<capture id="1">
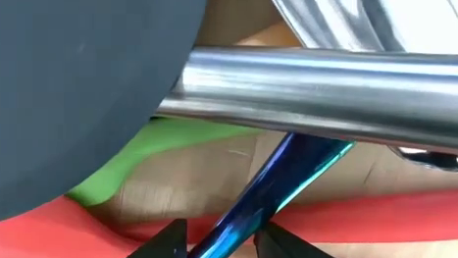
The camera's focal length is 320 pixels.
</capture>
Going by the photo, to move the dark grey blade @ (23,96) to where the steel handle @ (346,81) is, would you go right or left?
right
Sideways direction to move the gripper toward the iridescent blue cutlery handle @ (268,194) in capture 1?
right
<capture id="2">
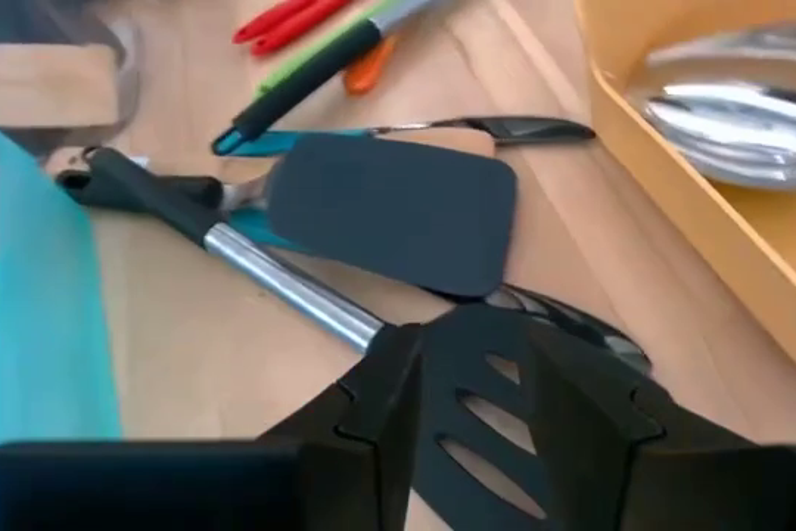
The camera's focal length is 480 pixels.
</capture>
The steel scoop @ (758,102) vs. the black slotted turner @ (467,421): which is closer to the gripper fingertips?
black slotted turner
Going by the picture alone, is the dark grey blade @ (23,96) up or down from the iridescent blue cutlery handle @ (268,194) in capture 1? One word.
up
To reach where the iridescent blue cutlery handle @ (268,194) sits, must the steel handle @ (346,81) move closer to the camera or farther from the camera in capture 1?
farther
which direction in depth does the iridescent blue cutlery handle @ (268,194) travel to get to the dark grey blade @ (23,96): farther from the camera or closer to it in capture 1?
closer
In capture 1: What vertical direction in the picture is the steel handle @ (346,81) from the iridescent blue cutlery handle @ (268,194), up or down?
up
